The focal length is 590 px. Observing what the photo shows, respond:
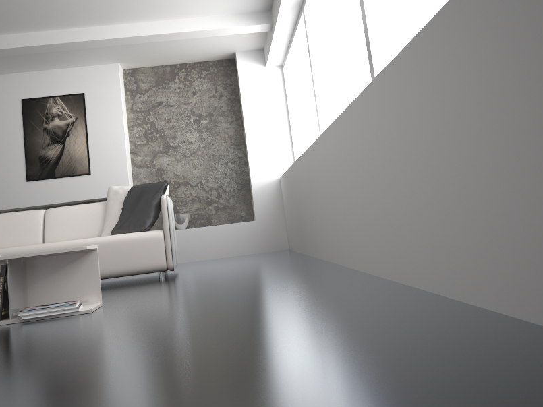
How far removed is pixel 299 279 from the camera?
3278 mm

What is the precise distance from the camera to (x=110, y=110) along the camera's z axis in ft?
23.4

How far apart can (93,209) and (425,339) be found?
4.37 metres

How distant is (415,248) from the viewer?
2266 millimetres

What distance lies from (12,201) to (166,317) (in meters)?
5.31

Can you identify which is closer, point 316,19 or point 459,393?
point 459,393

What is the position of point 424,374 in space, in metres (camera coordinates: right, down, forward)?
(0.28, 0.31, 1.13)

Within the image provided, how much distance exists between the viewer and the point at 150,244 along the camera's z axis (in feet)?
15.6

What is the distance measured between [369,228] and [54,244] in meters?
2.77

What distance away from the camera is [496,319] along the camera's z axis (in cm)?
154

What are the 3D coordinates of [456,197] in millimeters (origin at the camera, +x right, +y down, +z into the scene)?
(557, -20, 1798)

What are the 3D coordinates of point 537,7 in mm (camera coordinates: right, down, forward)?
(556, -407, 1202)

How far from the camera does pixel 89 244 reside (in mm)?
4686

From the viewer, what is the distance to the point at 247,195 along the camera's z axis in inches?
295

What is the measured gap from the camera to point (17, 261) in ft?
9.98

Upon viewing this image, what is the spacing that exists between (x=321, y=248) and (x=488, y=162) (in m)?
3.11

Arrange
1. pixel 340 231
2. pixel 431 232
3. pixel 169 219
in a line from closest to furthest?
pixel 431 232, pixel 340 231, pixel 169 219

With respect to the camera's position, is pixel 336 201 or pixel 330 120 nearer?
pixel 336 201

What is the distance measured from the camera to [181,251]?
7.11 meters

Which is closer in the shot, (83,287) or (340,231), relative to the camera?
(83,287)

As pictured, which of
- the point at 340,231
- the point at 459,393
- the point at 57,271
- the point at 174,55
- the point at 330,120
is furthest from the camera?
the point at 174,55

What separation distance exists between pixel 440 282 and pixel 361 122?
1020 millimetres

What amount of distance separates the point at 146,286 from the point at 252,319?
7.28 ft
